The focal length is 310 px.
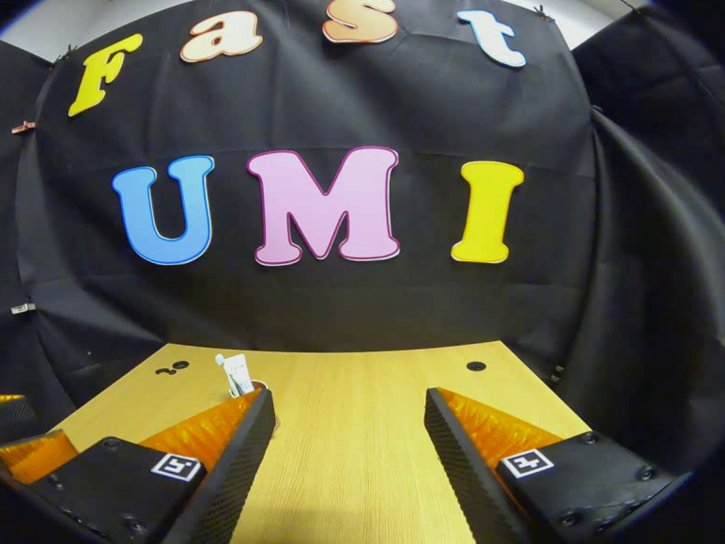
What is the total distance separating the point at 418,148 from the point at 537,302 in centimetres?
58.1

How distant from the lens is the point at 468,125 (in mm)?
592

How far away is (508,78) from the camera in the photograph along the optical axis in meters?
0.54

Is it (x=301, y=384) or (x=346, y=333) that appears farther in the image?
(x=346, y=333)

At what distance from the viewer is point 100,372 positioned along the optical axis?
0.62 meters

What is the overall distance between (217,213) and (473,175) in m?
0.61

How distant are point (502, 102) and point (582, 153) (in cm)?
29.2

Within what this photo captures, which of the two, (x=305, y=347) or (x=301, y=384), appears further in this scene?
(x=305, y=347)

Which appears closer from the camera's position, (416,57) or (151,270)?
(416,57)

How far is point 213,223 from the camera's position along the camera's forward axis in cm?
65.1

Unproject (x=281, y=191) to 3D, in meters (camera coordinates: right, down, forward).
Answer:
(-0.178, -0.201, 0.626)

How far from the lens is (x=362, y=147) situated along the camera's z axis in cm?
60.9

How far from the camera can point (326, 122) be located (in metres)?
0.58

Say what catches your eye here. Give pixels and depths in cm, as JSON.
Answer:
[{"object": "toothpaste tube", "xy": [237, 374], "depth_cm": 49.8}, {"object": "desktop", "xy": [353, 477], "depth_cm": 38.5}]

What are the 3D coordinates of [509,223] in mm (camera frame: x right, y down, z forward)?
(368, -133, 680)

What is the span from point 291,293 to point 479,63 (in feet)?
2.66

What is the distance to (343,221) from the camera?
26.16 inches

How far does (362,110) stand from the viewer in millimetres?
577
